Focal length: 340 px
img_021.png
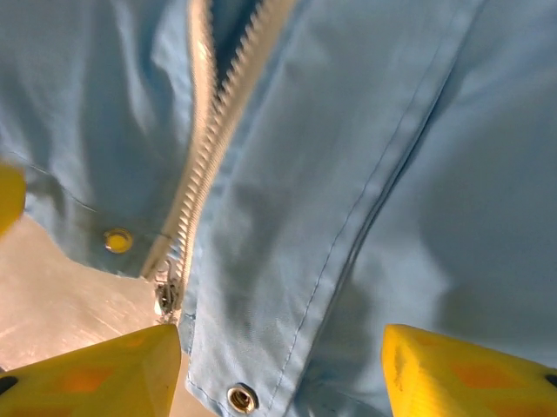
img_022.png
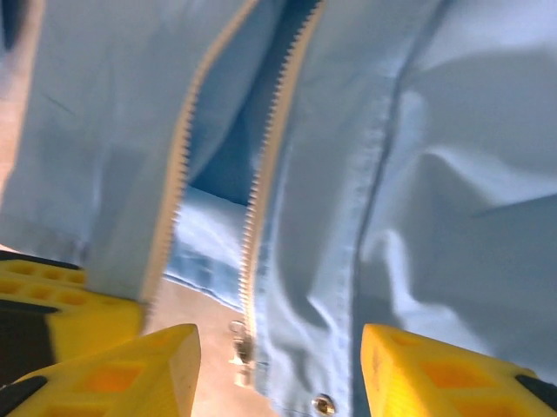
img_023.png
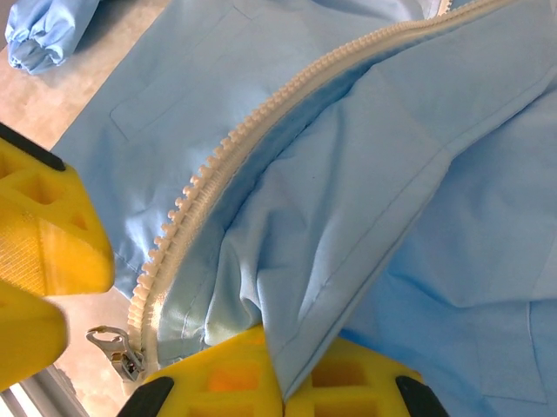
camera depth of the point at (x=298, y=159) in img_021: 11 centimeters.
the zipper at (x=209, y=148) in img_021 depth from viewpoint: 12 centimeters.
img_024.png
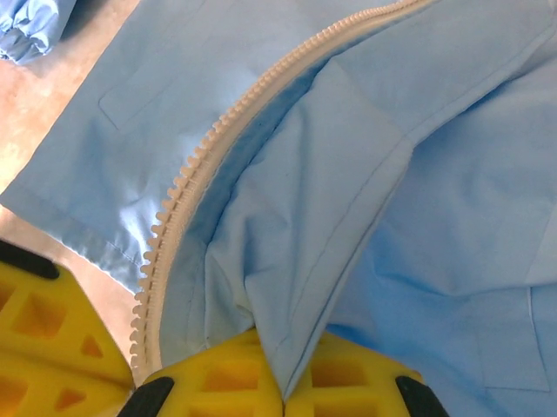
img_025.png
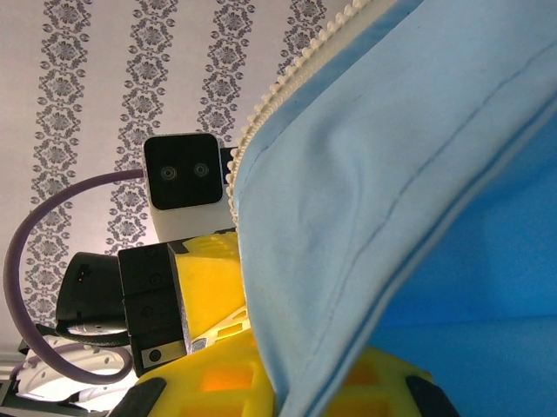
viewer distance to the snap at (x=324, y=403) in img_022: 17 centimeters.
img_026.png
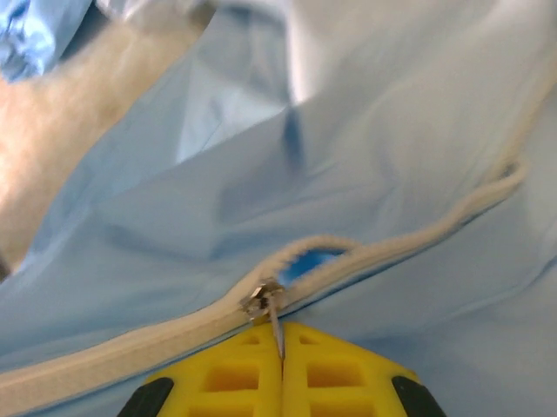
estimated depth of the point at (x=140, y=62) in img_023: 33 centimeters.
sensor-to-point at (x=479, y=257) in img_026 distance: 19 centimeters.
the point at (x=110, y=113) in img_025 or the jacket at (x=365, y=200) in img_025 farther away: The point at (x=110, y=113) in img_025.
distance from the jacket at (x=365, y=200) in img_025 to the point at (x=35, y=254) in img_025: 75 centimeters.
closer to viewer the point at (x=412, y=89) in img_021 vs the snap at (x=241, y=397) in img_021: The point at (x=412, y=89) in img_021.
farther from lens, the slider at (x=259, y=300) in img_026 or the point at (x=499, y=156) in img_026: The point at (x=499, y=156) in img_026.
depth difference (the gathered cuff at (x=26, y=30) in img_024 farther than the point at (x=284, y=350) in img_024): 30 centimeters.
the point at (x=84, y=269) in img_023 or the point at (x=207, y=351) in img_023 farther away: The point at (x=84, y=269) in img_023.
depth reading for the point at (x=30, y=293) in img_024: 8 centimeters.
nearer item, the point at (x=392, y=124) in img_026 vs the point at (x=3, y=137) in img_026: The point at (x=392, y=124) in img_026.
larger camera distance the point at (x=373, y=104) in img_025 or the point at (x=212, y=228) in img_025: The point at (x=212, y=228) in img_025.
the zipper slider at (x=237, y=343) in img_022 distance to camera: 21 centimeters.
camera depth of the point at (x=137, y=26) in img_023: 39 centimeters.
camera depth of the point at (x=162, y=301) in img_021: 15 centimeters.
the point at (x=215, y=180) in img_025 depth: 20 centimeters.
